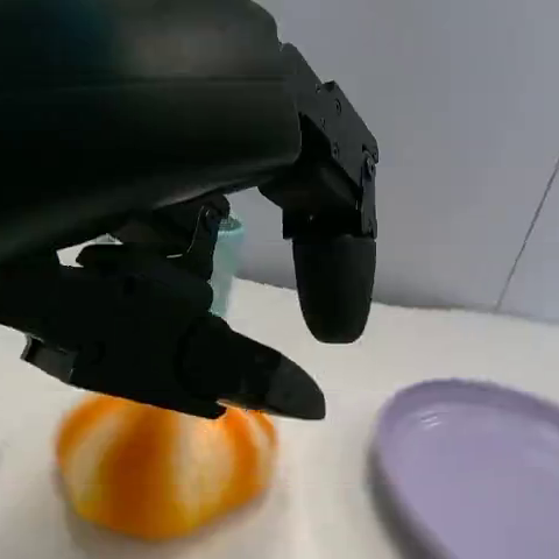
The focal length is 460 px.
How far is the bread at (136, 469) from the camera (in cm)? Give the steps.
True span ≈ 10.9 cm
Edges: (55, 462), (271, 481)
Span in pixels = √((271 - 55)² + (481 - 462)²) = 217 px
Depth = focal length · true span / span in pixels = 460 · 10.9 / 217 = 23.1 cm
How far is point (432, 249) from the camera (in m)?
0.581
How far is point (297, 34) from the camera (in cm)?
48.8
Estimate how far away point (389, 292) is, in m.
0.605
